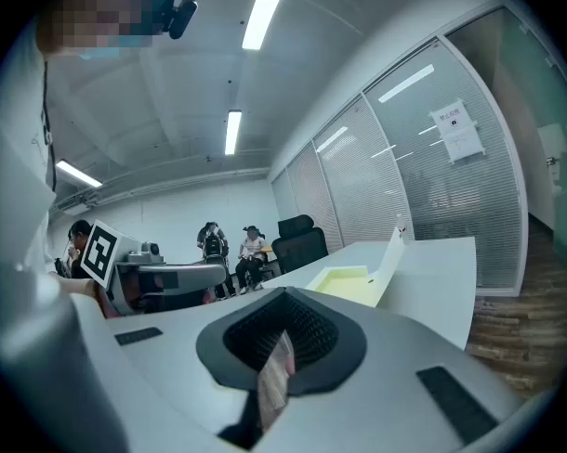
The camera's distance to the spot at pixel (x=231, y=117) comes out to 5.6 feet.
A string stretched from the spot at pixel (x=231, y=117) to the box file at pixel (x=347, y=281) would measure 7.9 feet.
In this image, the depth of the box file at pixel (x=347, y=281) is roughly 2.1 feet.
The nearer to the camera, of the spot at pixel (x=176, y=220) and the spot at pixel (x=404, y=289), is the spot at pixel (x=404, y=289).
